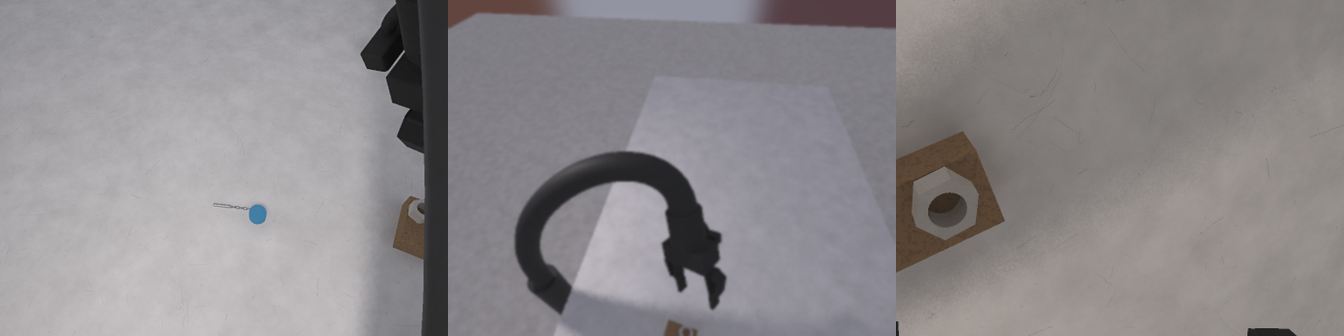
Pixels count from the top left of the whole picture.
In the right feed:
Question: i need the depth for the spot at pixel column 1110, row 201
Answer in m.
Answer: 0.379 m

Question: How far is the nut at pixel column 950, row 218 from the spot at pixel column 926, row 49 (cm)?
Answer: 9.5 cm

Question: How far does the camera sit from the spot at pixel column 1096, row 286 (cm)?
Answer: 40.6 cm

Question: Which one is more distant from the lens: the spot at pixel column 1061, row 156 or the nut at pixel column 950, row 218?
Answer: the spot at pixel column 1061, row 156

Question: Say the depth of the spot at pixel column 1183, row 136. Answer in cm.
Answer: 38.8 cm

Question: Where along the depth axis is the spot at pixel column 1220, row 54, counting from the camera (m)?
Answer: 0.375 m

